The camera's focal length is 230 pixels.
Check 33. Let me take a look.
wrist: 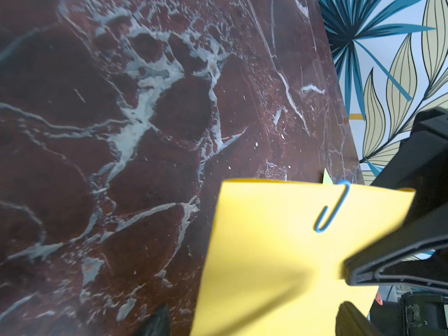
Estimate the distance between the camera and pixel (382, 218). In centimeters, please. 9.3
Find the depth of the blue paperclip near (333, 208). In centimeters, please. 8.2
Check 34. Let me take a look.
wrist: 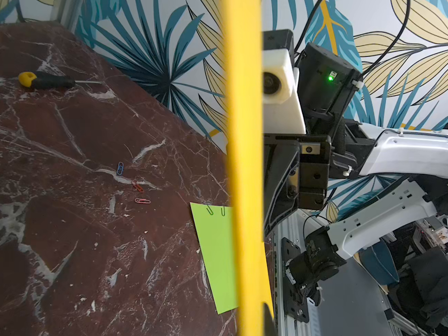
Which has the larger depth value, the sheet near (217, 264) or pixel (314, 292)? pixel (314, 292)
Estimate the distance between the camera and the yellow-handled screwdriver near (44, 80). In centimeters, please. 46.0
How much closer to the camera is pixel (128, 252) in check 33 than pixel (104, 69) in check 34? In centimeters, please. 47.4
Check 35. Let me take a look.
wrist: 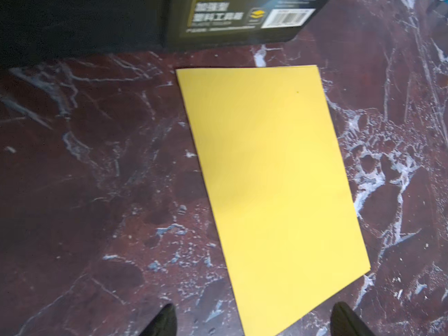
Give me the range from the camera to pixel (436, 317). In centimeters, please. 24.7
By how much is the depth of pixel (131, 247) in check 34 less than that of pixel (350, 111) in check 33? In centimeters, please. 22.6
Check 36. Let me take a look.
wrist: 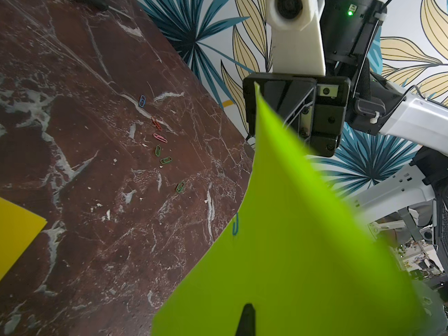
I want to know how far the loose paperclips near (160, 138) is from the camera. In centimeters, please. 43.4
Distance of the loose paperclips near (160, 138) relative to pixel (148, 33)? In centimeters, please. 30.6
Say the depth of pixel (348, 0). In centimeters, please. 22.1
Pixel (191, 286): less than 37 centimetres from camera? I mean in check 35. Yes
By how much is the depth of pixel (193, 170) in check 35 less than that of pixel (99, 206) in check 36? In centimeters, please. 11.0
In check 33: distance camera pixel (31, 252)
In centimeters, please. 12.4
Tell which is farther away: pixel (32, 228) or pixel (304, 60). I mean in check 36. pixel (32, 228)
